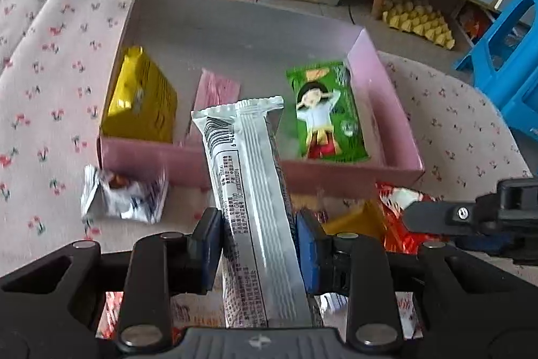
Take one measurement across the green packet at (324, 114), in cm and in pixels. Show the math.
True size ≈ 4.8 cm
Opposite edges: (297, 120), (356, 108)
Size in pixels = √((356 - 297)² + (120 - 108)²) = 60 px
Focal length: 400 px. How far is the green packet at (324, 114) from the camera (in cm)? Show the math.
Distance = focal length × true size / size in pixels = 400 × 4.8 / 60 = 32.0 cm
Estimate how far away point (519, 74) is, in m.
0.826
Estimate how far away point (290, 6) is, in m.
1.112
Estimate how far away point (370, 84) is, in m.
0.392
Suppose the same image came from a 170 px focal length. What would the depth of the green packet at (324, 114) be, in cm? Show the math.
Distance = focal length × true size / size in pixels = 170 × 4.8 / 60 = 13.6 cm
